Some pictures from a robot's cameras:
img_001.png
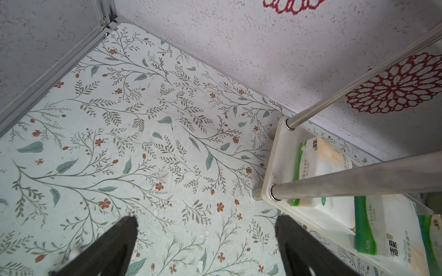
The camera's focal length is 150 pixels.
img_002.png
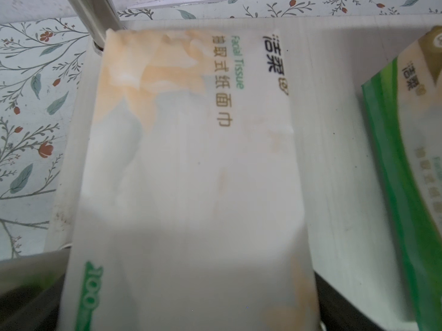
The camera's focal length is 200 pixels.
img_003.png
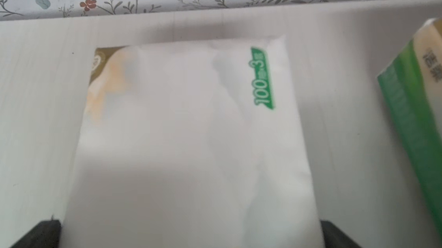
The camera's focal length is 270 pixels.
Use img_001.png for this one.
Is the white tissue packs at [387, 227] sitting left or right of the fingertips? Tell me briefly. Right.
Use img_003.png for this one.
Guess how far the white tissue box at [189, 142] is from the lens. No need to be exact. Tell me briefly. The white tissue box at [189, 142] sits about 10 cm away.
